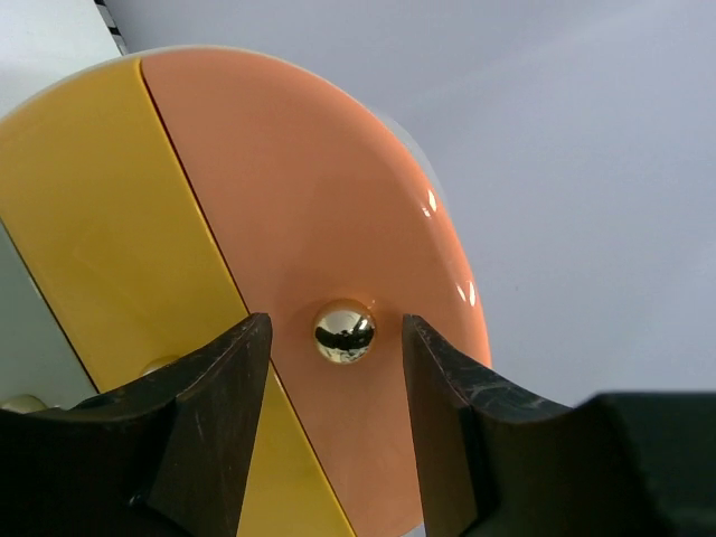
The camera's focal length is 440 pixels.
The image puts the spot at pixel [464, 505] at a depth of 0.070 m.
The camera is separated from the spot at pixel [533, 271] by 0.523 m.
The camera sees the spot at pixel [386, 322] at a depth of 0.156 m.
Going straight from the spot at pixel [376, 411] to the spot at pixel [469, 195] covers 0.387 m.
